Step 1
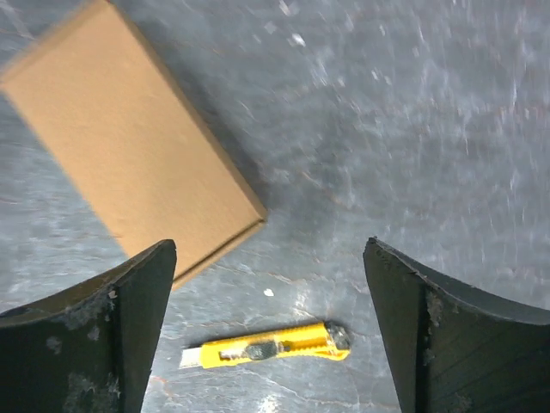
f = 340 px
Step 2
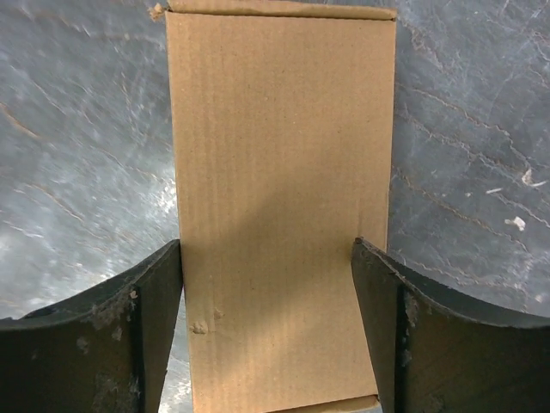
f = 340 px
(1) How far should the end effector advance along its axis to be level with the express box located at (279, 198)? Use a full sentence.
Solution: Looking down the gripper's axis, the fingertips are behind the express box located at (279, 198) by 1.0 cm.
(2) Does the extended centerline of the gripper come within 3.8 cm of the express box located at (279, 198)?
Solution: Yes.
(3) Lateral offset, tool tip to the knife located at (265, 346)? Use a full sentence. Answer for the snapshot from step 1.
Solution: The left-right offset of the knife located at (265, 346) with respect to the end effector is 0.4 cm to the left.
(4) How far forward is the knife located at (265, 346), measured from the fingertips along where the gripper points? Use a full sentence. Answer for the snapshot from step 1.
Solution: Ignoring sideways offset, the knife located at (265, 346) is ahead of the fingertips along the tool axis by 0.7 cm.
